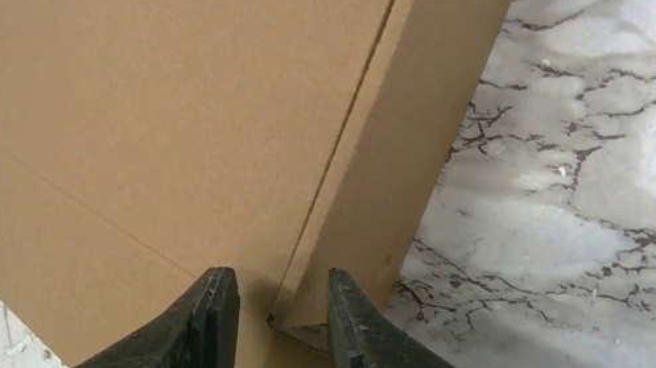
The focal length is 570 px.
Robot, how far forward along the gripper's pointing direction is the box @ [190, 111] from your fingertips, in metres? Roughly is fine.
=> That'd be 0.06m.
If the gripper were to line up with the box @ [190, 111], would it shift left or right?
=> The answer is left.
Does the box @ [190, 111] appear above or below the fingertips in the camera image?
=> In the camera image, the box @ [190, 111] is above the fingertips.
